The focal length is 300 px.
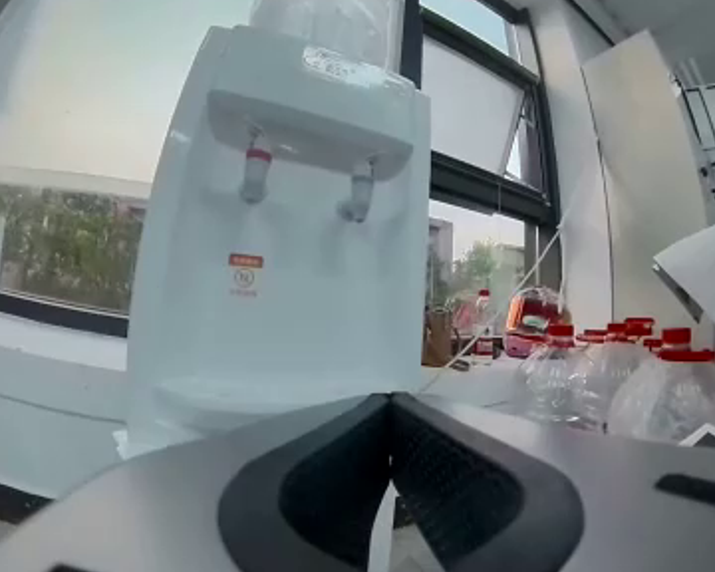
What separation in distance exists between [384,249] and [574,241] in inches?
51.97

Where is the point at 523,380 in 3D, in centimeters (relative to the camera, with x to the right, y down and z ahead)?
(42.8, 25.7, 70.8)

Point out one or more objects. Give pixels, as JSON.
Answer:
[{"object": "white plastic water dispenser", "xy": [281, 227]}]

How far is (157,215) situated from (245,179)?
87mm

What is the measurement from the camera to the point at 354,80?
0.300m

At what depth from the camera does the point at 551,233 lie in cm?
130.0

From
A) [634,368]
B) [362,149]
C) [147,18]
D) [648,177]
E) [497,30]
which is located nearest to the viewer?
[362,149]

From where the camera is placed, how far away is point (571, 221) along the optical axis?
1220 millimetres

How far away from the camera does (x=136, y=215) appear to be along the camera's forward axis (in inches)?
29.14

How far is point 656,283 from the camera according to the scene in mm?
850

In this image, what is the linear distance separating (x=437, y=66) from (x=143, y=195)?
4.322 ft

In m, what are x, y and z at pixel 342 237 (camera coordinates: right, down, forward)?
(-0.017, -0.055, 0.337)

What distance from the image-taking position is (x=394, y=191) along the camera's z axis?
0.348 metres

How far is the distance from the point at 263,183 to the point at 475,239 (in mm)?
1250

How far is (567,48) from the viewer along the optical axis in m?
1.143

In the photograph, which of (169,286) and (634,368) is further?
(634,368)

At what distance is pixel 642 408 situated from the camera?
39.0 cm

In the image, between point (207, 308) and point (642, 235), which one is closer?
point (207, 308)
